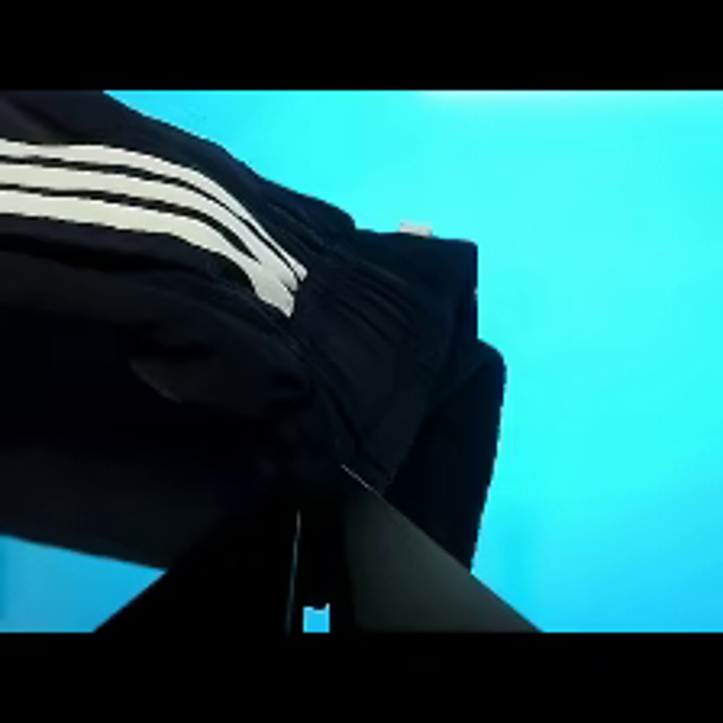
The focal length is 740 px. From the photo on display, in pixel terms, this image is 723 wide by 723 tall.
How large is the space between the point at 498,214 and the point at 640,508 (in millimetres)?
174

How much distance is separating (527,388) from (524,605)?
0.396 feet

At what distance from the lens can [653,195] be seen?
381 millimetres

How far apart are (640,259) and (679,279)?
2.1 centimetres

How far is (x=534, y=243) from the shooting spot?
1.297 feet

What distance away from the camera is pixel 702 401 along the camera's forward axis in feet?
1.259

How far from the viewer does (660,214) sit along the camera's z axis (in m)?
0.381

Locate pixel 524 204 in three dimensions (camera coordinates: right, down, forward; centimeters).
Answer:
(11.2, -10.5, 39.5)

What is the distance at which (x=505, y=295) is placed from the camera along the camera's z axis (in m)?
0.400

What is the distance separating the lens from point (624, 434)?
39.4 cm

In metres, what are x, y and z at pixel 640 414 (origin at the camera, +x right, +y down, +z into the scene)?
(0.172, 0.007, 0.391)

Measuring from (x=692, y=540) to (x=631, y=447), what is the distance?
0.058 metres

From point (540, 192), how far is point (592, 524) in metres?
0.181

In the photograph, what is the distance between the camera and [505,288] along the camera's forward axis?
0.399m

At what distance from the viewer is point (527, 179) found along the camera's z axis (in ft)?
1.292

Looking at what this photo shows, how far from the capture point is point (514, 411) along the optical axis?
40.2 centimetres

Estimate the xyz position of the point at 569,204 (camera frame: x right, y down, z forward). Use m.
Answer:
(0.135, -0.104, 0.390)

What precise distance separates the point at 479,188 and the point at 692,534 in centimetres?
21.5
